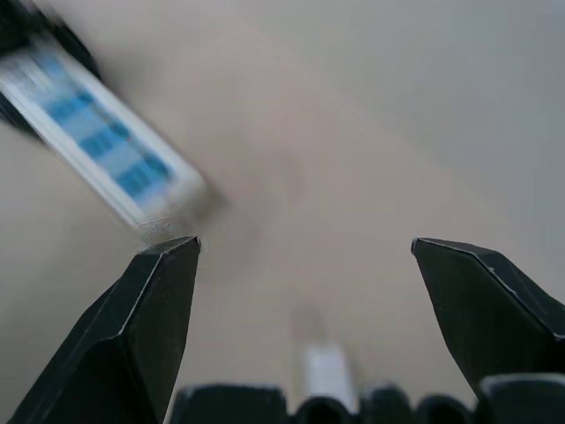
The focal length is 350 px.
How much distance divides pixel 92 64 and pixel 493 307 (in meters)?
0.326

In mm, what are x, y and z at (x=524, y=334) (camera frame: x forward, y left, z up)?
(61, -44, -22)

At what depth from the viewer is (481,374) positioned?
7.3 centimetres

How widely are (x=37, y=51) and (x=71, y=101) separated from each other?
0.055 metres

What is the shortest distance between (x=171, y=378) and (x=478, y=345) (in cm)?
6.6

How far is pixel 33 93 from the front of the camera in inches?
10.09

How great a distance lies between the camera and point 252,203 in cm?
27.1

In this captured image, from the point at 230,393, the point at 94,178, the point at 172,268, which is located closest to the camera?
the point at 230,393

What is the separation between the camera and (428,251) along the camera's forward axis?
0.312 ft

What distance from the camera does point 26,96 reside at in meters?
0.254

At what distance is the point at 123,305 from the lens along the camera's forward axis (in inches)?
2.46

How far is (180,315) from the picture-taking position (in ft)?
0.269

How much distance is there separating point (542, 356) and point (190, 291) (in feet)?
0.255

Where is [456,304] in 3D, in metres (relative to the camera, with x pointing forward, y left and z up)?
(0.082, -0.042, -0.022)

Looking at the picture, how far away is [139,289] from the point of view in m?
0.066

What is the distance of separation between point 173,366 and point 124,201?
181 millimetres

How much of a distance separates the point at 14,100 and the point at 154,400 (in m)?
0.277

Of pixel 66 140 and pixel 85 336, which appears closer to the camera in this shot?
pixel 85 336

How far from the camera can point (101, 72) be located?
1.035 ft

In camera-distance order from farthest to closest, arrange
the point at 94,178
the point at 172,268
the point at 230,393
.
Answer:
the point at 94,178 → the point at 172,268 → the point at 230,393

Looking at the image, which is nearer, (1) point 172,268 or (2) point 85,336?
(2) point 85,336

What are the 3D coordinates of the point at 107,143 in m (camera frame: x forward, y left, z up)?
(0.250, 0.123, 0.048)
